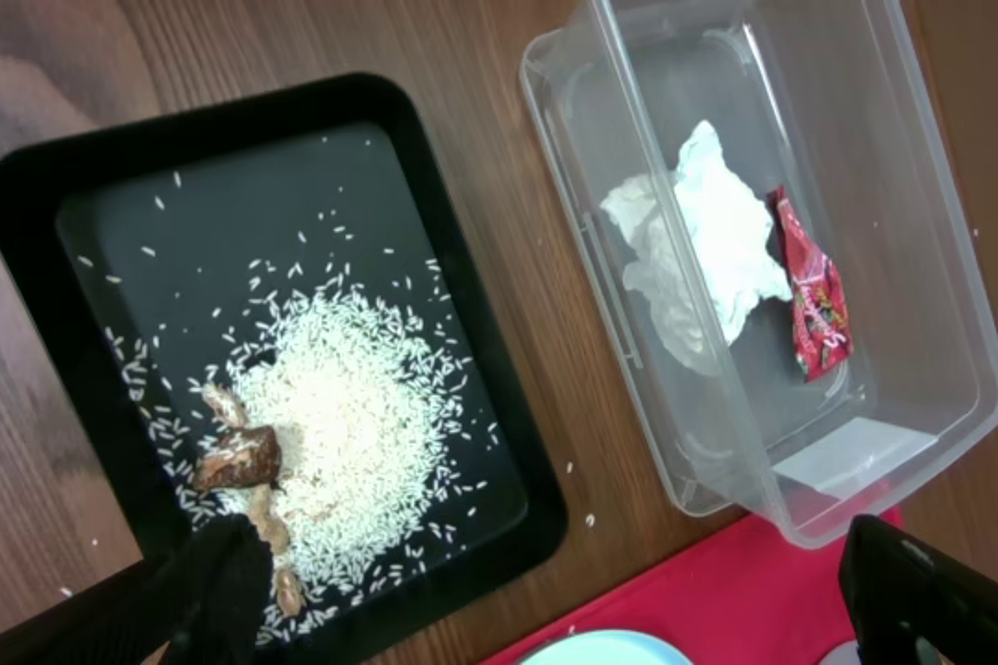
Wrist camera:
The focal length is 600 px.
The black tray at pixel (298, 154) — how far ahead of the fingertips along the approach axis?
~25.9 cm
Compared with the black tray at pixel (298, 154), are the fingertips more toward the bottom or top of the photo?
Bottom
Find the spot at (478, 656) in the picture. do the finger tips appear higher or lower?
Higher
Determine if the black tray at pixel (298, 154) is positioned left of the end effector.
Yep
